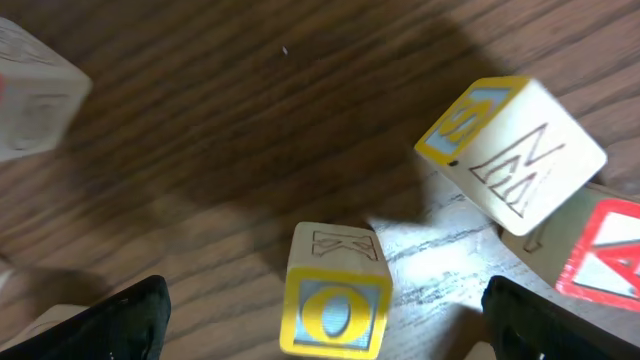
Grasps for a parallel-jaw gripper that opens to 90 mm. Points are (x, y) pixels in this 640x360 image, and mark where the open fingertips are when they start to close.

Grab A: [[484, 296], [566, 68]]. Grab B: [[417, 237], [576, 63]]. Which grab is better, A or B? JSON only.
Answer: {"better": "B", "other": "slips"}

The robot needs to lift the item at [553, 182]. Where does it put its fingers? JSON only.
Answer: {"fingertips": [[407, 233], [571, 51]]}

